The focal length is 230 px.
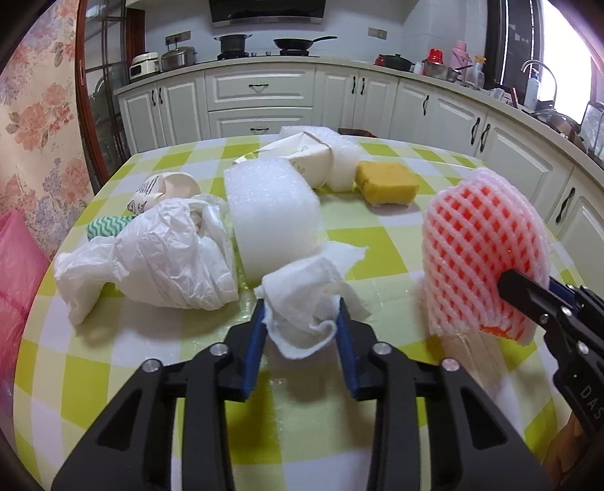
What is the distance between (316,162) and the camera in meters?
0.214

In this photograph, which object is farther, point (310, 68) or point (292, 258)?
point (310, 68)

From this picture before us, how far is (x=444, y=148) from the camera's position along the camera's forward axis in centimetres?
92.2

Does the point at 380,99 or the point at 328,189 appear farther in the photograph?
the point at 380,99

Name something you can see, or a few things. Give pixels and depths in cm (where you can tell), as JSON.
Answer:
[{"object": "pink bag", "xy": [15, 272]}, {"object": "white foam block", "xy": [272, 215], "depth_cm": 12.7}, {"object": "crumpled white paper towel", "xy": [308, 298], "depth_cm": 10.9}, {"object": "yellow sponge", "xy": [387, 181], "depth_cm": 21.7}, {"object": "paper cup", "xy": [166, 189], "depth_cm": 16.5}, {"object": "yellow-checked table", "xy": [378, 246], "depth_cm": 19.4}]

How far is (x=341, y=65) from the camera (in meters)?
1.169

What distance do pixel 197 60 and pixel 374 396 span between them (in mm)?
2283

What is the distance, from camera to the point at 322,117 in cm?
144.4

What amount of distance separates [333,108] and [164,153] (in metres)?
1.413

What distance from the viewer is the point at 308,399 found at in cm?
10.9

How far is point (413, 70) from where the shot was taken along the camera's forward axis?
1148mm

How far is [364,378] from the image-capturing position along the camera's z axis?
68 mm

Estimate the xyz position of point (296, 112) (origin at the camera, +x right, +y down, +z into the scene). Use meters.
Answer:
(-0.027, -0.937, 1.414)

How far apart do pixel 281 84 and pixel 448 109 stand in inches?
41.13

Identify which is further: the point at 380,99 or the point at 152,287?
the point at 380,99

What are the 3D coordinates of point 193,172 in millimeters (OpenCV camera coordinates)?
(-146, -103, 281)

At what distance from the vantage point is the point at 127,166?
0.316m

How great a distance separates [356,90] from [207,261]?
1656mm
